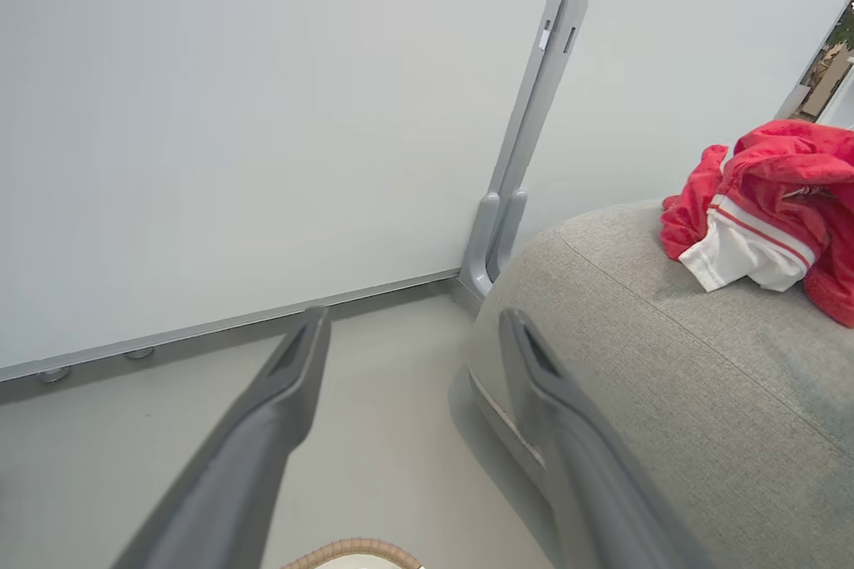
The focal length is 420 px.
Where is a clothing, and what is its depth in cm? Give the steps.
Position in the image: (800, 199)
Edge pixels: (777, 291), (819, 125)
Span in pixels = √((819 - 777)² + (291 - 125)²) = 171 px
Physical span ≈ 14.4 cm
Depth = focal length × physical span / span in pixels = 420 × 14.4 / 171 = 35.4 cm
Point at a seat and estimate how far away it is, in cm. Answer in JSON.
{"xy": [713, 390], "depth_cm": 32.5}
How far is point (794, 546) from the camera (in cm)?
27.8
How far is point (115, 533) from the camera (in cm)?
43.7
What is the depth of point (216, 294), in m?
0.570
